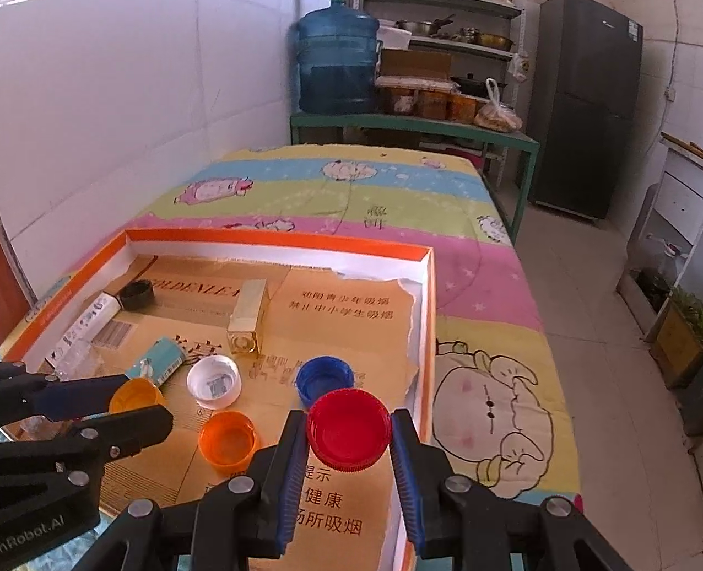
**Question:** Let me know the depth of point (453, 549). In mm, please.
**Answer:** approximately 58 millimetres

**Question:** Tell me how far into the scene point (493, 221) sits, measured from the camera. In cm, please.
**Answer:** approximately 38.2 centimetres

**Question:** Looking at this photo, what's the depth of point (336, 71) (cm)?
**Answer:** approximately 95.8 centimetres

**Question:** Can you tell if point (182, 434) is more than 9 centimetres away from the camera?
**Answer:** yes

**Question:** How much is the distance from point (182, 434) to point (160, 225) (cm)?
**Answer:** approximately 30.2 centimetres

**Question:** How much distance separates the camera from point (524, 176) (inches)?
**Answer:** approximately 39.2 inches

